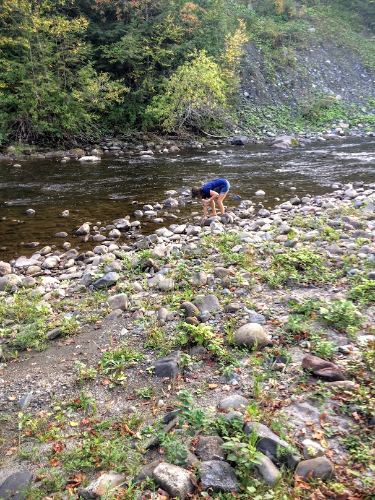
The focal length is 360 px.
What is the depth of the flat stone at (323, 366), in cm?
307.2
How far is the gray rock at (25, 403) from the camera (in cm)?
314.5
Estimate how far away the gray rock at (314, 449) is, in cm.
237.1
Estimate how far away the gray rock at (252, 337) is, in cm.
354.9
